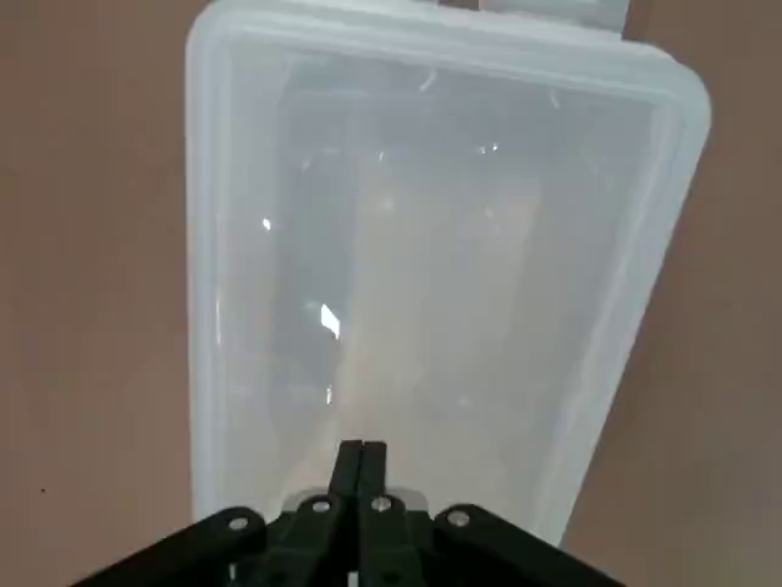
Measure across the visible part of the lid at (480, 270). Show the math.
Physical size ≈ 22.6 cm
Edge pixels: (189, 250), (651, 283)
Apparent size = √((651 - 189)² + (283 - 250)²) = 463 px
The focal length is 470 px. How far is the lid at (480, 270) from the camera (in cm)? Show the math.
Distance = focal length × physical size / apparent size = 470 × 22.6 / 463 = 22.9 cm
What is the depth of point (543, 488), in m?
0.308
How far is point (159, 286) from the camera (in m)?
0.293
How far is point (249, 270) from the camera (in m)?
0.243
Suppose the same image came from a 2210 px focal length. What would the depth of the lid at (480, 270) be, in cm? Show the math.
Distance = focal length × physical size / apparent size = 2210 × 22.6 / 463 = 107.9 cm
